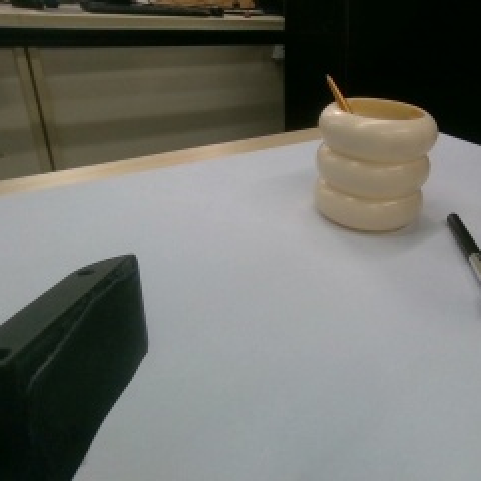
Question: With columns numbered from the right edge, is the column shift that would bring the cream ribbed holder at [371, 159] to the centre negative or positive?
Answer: positive

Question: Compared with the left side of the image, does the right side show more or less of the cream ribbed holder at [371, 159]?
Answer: more

